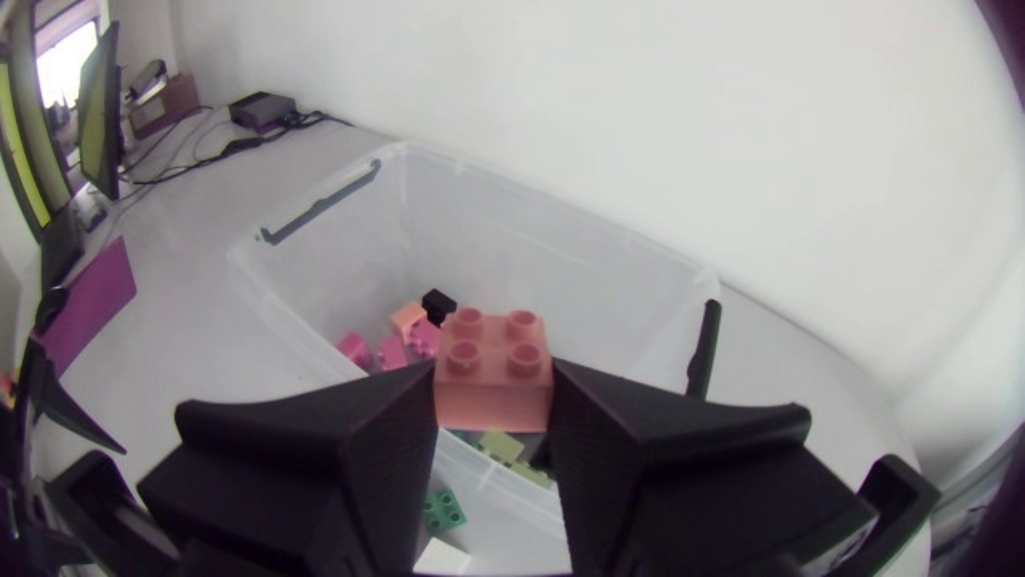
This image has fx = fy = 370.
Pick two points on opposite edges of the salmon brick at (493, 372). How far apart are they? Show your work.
Actual size ≈ 3.3 cm
Endpoints: (491, 430), (497, 314)
Apparent size = √((497 - 491)² + (430 - 314)²) = 116 px
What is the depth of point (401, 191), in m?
0.32
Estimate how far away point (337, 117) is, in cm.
75.7
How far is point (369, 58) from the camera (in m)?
0.60
